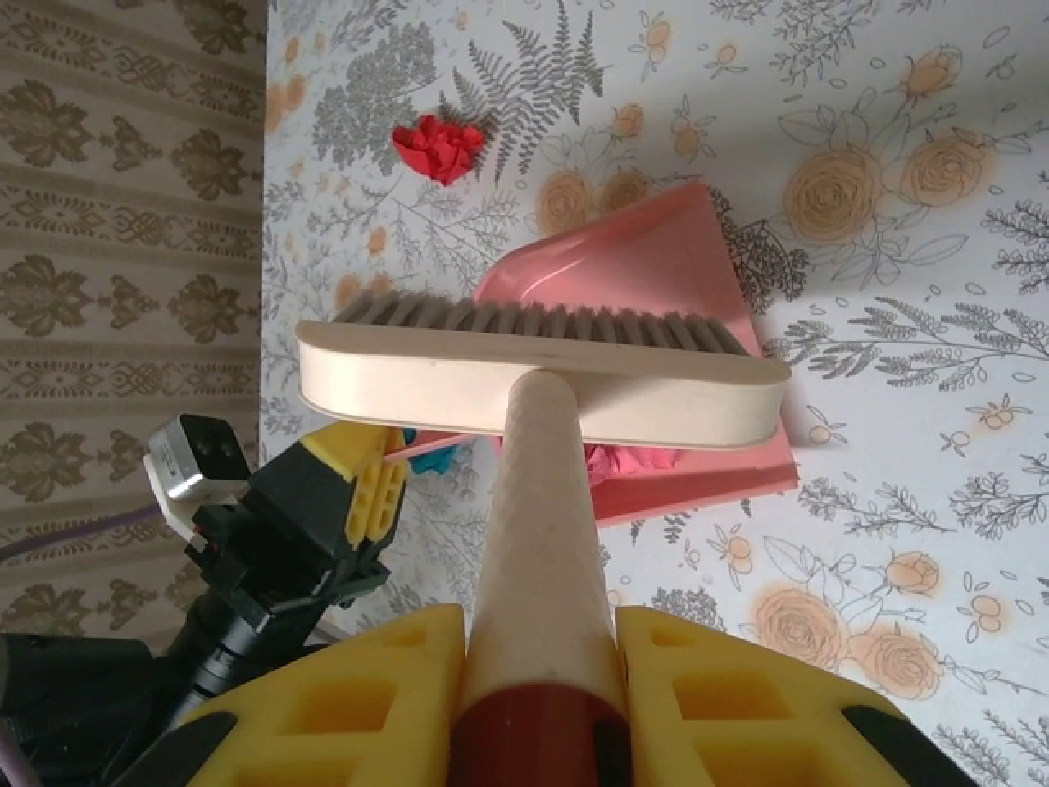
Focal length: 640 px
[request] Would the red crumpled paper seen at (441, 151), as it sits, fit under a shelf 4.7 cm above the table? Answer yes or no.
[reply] yes
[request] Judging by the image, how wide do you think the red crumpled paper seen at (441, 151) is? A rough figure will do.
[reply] 4 cm
